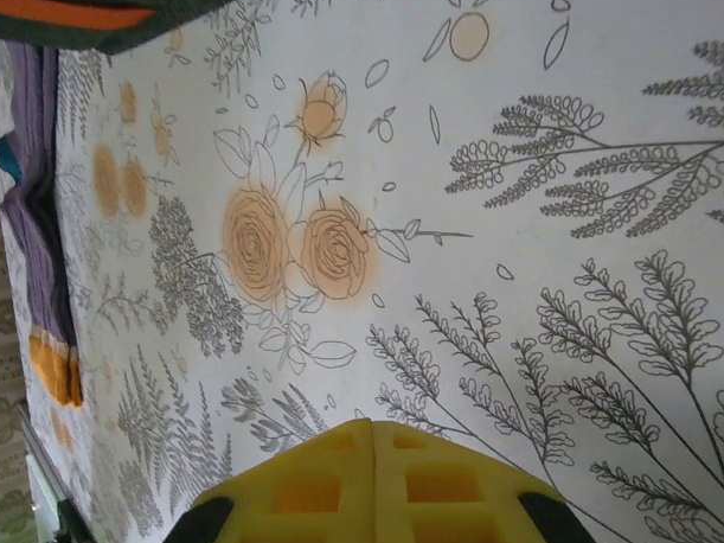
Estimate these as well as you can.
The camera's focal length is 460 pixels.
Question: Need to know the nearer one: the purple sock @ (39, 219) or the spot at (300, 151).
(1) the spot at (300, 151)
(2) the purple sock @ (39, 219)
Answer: (1) the spot at (300, 151)

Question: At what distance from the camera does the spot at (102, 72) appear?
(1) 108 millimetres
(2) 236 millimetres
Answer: (2) 236 millimetres

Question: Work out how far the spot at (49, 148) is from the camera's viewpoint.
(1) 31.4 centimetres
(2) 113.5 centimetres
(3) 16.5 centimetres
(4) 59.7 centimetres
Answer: (1) 31.4 centimetres

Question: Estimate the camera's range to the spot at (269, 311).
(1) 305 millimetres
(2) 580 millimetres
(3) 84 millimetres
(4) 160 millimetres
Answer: (4) 160 millimetres

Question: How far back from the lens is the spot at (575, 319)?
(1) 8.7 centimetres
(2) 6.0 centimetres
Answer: (1) 8.7 centimetres

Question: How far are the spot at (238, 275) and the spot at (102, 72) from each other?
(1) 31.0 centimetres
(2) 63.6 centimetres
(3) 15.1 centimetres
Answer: (3) 15.1 centimetres

